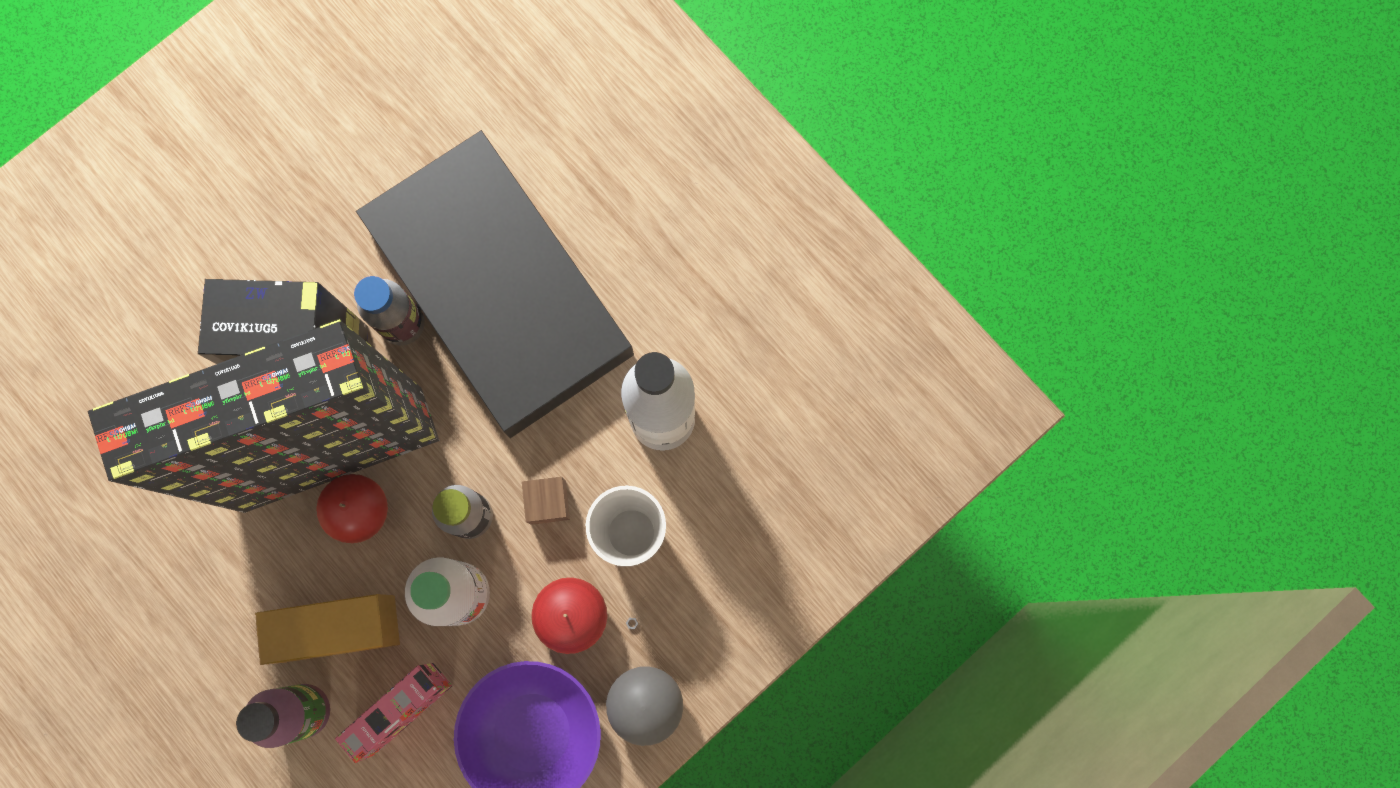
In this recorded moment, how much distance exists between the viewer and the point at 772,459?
1.208 meters

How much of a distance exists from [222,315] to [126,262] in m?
0.244

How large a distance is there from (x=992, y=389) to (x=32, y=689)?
905 mm

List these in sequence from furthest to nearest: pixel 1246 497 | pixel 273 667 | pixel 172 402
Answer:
pixel 1246 497 → pixel 273 667 → pixel 172 402

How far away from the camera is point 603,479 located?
1.204 metres

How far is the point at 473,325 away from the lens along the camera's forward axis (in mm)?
1184

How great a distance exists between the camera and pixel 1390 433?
2023 millimetres

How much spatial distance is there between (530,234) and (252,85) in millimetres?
323

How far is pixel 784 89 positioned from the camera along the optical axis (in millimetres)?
2116

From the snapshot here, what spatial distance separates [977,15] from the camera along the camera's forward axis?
2.138m

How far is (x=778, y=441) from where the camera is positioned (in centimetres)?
121.0

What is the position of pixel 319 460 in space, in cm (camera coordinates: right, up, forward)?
(-31.9, -5.6, 110.4)

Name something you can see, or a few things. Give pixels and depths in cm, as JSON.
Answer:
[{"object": "bottle", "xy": [462, 512], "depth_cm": 110.6}, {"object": "block", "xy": [545, 500], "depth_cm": 116.5}]

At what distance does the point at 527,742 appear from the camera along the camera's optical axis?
116.1 cm

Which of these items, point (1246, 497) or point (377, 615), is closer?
point (377, 615)

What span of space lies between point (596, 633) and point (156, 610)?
402 mm

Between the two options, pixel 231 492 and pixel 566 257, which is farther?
pixel 566 257

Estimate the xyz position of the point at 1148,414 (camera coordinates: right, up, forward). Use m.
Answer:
(0.690, -0.032, 2.028)
